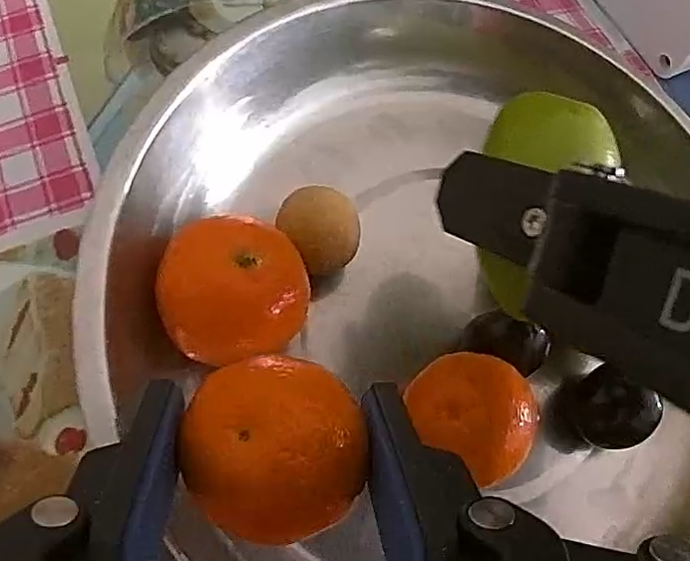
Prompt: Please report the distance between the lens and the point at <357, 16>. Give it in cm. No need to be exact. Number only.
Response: 19

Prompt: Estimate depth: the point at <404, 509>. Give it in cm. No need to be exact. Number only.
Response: 8

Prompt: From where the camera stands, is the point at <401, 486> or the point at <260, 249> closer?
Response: point at <401, 486>

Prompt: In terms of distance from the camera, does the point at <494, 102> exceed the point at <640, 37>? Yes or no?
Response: no

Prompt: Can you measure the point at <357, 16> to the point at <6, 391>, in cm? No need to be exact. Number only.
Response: 16

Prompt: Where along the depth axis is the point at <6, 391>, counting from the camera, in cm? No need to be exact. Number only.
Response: 15

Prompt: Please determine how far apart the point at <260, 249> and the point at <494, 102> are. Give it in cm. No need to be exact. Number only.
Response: 12

